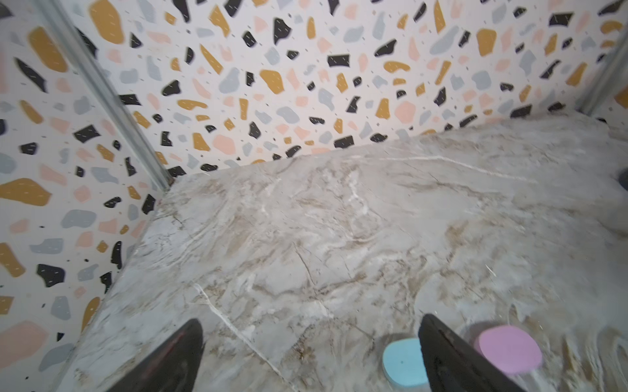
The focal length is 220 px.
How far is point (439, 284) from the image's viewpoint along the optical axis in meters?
0.319

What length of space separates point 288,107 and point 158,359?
56.6cm

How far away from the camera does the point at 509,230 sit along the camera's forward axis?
36.5 cm

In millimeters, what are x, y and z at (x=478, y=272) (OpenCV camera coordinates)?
(247, 91, 322)

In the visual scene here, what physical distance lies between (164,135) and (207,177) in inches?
5.61

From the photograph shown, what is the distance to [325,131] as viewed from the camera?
0.611 metres

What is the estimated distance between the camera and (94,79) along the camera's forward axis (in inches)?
18.05

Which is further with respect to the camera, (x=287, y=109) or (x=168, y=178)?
(x=168, y=178)

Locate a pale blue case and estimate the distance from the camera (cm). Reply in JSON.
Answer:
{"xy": [404, 363], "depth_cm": 23.9}

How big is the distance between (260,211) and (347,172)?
0.732 feet

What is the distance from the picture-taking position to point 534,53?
527 millimetres

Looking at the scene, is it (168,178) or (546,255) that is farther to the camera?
(168,178)

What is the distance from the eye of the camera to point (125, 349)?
0.315 meters

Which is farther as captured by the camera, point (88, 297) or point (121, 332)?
point (88, 297)

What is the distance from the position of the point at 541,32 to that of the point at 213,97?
77.0cm

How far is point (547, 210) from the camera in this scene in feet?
1.253

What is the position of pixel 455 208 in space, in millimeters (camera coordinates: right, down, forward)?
(273, 4, 412)

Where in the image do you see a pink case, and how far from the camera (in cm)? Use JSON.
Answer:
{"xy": [509, 350], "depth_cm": 24.2}

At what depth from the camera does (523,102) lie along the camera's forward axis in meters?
0.601
